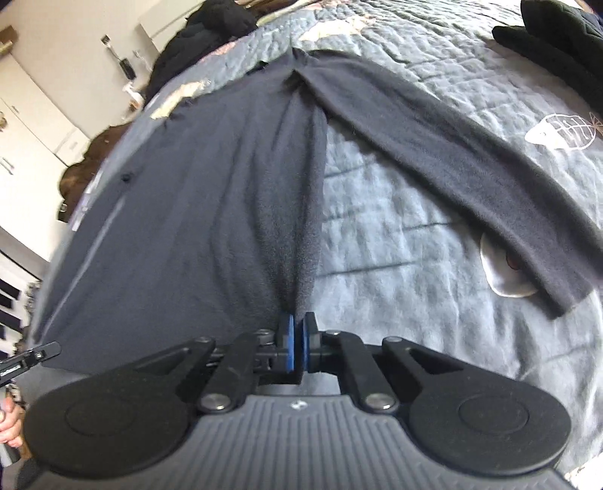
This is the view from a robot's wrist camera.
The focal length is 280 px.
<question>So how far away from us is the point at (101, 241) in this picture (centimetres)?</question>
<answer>Its depth is about 40.2 cm.</answer>
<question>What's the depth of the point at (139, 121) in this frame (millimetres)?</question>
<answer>The depth is 819 mm.</answer>
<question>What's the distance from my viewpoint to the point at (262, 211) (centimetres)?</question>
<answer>26.5 cm or so.</answer>
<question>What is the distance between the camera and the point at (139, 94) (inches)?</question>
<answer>55.8 in from the camera.</answer>
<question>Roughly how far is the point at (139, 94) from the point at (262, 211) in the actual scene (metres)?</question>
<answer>Roughly 1.833 m in a straight line.</answer>
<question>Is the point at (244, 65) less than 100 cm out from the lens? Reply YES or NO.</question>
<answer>YES</answer>
